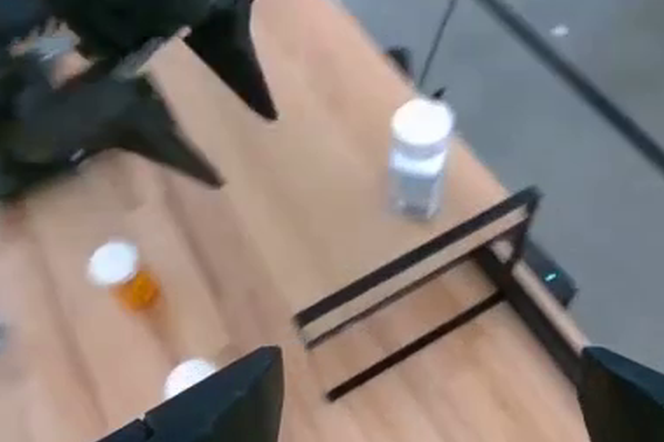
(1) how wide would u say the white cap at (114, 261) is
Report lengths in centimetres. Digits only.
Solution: 4.6
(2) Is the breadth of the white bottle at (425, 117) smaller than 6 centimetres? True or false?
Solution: true
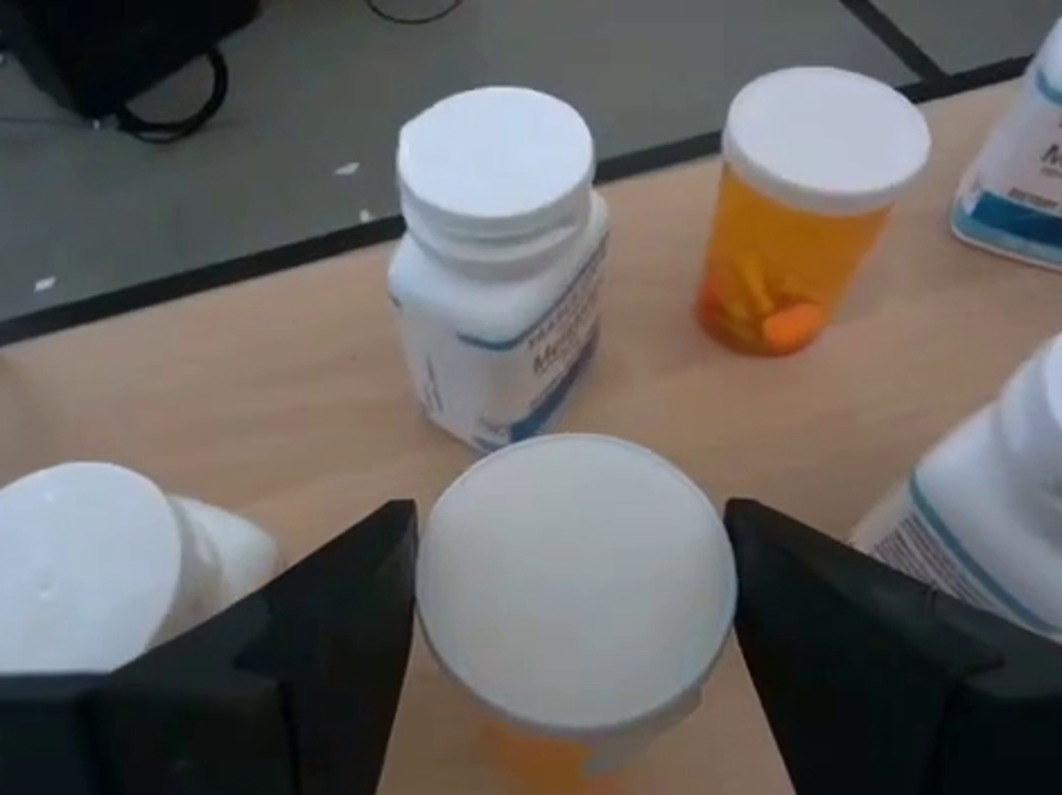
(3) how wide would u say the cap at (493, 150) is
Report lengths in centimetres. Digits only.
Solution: 3.8
